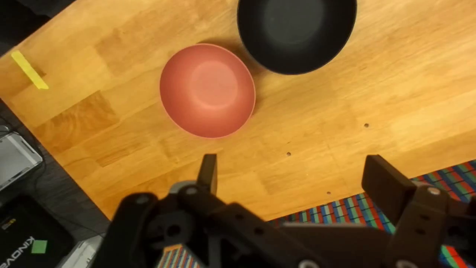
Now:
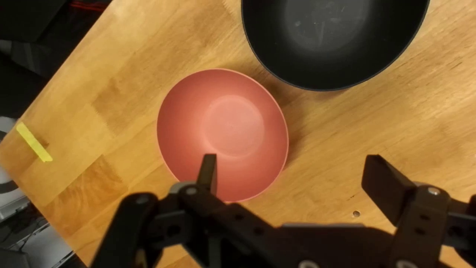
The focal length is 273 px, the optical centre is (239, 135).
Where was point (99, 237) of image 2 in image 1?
[88, 156]
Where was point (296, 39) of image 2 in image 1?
[270, 30]
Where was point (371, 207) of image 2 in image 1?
[298, 150]
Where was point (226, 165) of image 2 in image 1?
[206, 112]
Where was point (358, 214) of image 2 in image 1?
[290, 154]
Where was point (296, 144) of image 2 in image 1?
[257, 103]
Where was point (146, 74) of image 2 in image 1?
[148, 31]
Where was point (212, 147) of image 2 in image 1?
[197, 98]
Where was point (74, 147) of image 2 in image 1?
[71, 80]
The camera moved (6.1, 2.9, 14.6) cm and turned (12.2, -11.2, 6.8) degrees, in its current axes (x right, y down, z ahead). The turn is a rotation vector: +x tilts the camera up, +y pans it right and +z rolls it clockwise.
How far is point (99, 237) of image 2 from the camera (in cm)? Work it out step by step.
Match in image 1: (88, 156)
Lens distortion: small
With the camera's turn undone = (88, 156) rotated by (-12.2, 11.2, -6.8) degrees = (153, 226)
Shift in x = 153 - 99 = 54 px
Pixels from centre = 153 - 239 = -86 px
Depth = (focal length · move right - pixels from centre · move ahead) / shift = (273 · 6.1 - (-86) · 14.6) / 54 = (1665.3 - (-1255.6)) / 54 = 2920.9 / 54 = 54.1 cm
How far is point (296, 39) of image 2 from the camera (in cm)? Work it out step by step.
Match in image 1: (270, 30)
Lens distortion: small
With the camera's turn undone = (270, 30) rotated by (-12.2, 11.2, -6.8) degrees = (313, 84)
Shift in y = 84 - 39 = 45 px
Pixels from centre = 84 - 135 = -51 px
Depth = (focal length · move down - pixels from centre · move ahead) / shift = (273 · 2.9 - (-51) · 14.6) / 45 = (791.7 - (-744.6)) / 45 = 1536.3 / 45 = 34.1 cm
